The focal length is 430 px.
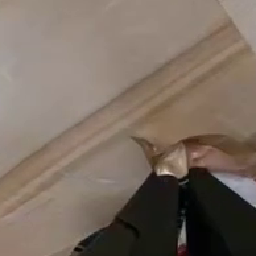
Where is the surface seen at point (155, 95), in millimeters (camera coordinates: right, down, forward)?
(5, -6, 82)

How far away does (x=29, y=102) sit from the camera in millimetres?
85

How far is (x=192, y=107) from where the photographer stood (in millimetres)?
84

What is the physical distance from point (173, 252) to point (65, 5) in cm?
4.4

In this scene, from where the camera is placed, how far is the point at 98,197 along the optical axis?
10.1 centimetres

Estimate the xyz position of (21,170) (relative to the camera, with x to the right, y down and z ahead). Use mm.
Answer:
(-23, 9, 97)

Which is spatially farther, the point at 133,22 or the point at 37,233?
the point at 37,233

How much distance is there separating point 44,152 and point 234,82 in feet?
0.139

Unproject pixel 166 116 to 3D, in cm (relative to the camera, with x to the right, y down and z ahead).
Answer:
(0.8, -0.2, 8.5)

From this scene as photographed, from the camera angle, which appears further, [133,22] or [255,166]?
[255,166]

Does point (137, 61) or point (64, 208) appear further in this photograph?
point (64, 208)

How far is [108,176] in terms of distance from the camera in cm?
9.6

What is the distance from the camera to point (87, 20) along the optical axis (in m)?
0.074

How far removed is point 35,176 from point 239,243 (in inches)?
1.95

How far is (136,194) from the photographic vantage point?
86 mm

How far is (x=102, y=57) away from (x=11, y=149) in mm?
31

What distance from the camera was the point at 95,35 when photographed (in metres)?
0.075

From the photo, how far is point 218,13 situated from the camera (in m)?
0.071

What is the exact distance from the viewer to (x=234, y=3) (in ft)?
0.230
